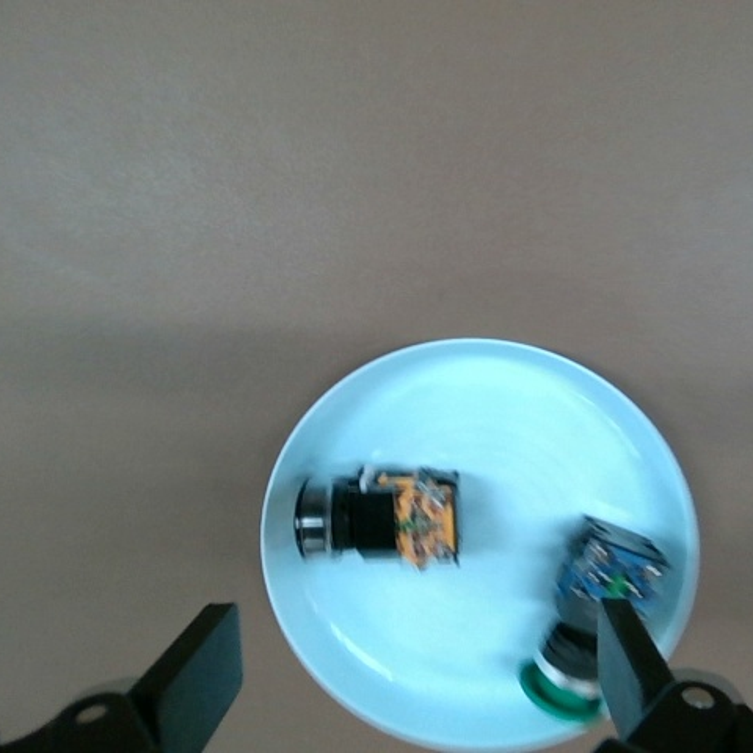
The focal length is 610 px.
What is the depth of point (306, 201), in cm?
26.0
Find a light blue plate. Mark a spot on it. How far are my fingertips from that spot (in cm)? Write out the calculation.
Where the fingertips would meet: at (423, 613), depth ≈ 16.4 cm
Light blue plate: at (419, 651), depth ≈ 28.1 cm
Ahead = object depth - fingertip depth = 28.1 - 16.4 = 11.7 cm
Right of the fingertips ≈ -0.9 cm
Down from the fingertips ≈ 6.2 cm
Distance = √(ahead² + right² + down²) = √(11.7² + (-0.9)² + 6.2²) = 13.3 cm
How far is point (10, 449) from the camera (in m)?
0.286
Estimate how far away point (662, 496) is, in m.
0.257
